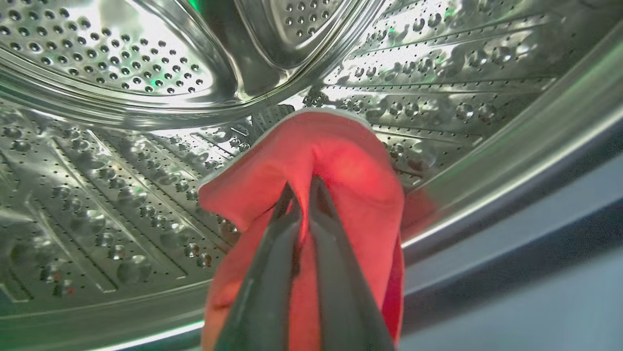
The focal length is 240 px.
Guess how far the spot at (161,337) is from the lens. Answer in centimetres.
12.0 centimetres, roughly.

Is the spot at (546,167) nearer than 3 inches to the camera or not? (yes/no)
no

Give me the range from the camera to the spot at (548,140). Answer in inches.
Maybe 3.7 inches.

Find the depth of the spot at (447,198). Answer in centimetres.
It's roughly 11.9 centimetres from the lens.

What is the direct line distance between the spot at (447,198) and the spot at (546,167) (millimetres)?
Best guess: 40 millimetres.

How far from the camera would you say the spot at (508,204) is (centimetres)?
I'd say 10.1 centimetres.

